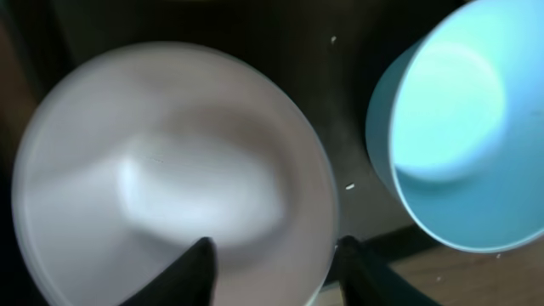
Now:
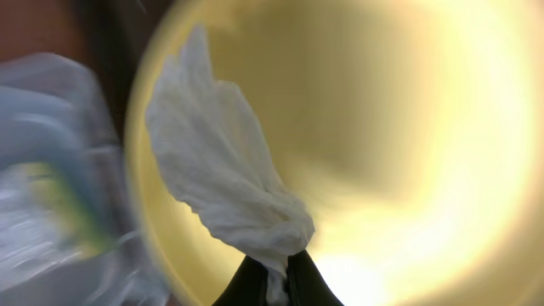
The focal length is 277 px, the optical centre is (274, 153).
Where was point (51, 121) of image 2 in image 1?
out of view
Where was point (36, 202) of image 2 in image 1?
out of view
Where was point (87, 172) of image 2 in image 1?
out of view
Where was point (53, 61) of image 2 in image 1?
out of view
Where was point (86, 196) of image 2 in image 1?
out of view
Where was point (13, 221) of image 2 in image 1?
out of view
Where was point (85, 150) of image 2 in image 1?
out of view
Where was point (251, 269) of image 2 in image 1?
on the gripper
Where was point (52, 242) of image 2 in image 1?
out of view
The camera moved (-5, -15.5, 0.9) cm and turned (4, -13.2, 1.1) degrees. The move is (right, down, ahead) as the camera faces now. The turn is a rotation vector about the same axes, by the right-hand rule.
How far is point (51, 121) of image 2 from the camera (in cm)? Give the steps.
Same point in image 1: out of view, so can't triangulate
Estimated depth ≈ 13.1 cm
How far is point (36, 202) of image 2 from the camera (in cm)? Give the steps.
Same point in image 1: out of view, so can't triangulate
Estimated depth ≈ 12.9 cm
